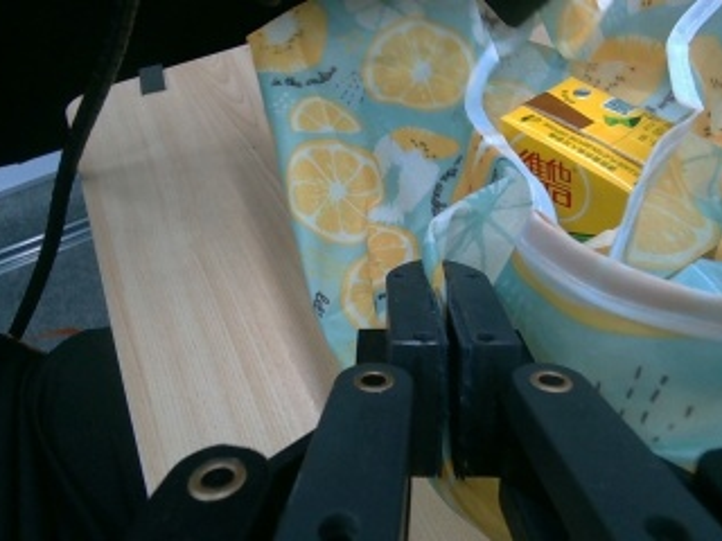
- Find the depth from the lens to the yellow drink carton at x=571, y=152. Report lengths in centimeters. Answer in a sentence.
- Seen from the camera, the yellow drink carton at x=571, y=152 lies at a depth of 14.7 centimeters.
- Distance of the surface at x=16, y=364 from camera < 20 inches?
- yep
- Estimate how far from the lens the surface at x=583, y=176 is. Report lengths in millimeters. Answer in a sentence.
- The distance from the camera to the surface at x=583, y=176 is 146 millimeters.
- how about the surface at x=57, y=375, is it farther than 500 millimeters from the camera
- nope
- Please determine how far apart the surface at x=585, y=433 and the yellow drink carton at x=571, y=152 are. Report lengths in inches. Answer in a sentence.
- As the crow flies, the surface at x=585, y=433 to the yellow drink carton at x=571, y=152 is 4.4 inches.
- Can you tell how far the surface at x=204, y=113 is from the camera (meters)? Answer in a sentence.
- Measured from the camera, the surface at x=204, y=113 is 0.398 meters away.
